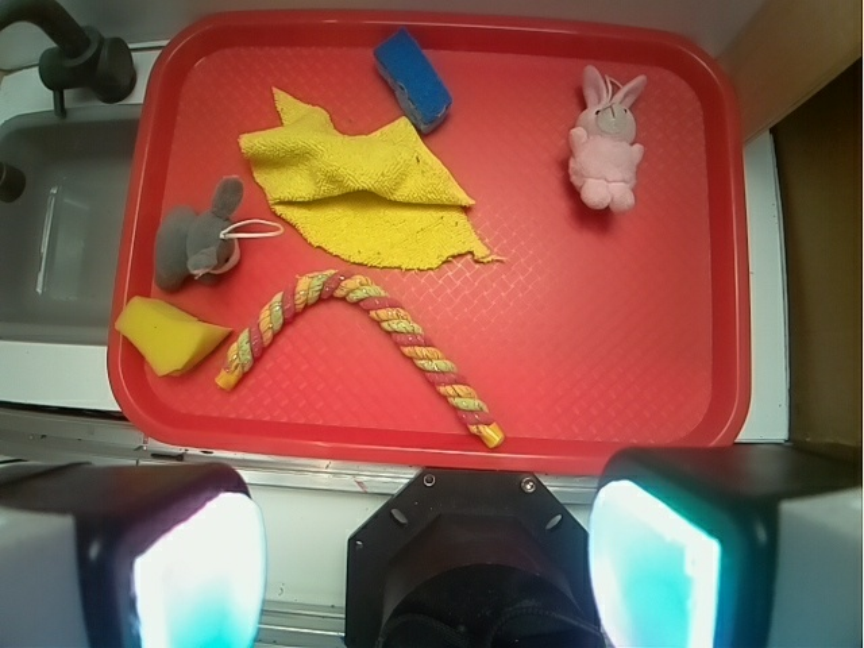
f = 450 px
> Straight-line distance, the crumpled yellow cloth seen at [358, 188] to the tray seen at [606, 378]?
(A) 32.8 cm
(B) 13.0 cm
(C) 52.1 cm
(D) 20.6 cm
D
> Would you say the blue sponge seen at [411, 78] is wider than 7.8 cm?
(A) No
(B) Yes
A
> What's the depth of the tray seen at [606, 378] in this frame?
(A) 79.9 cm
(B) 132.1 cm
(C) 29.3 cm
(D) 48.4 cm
C
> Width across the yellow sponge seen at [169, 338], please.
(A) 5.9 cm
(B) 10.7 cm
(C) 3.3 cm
A
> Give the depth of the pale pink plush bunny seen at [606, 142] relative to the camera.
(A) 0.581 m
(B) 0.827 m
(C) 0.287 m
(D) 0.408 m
C
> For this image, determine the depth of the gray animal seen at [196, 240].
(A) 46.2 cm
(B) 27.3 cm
B
